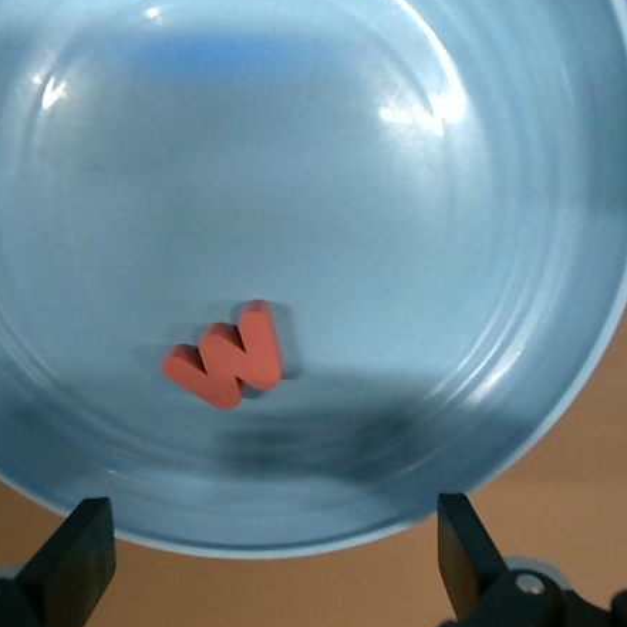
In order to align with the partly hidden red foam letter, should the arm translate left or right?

left

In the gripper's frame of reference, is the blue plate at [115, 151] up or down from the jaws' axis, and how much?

up by 0.101 m

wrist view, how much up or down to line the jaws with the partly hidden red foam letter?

up by 0.044 m

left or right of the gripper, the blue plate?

left

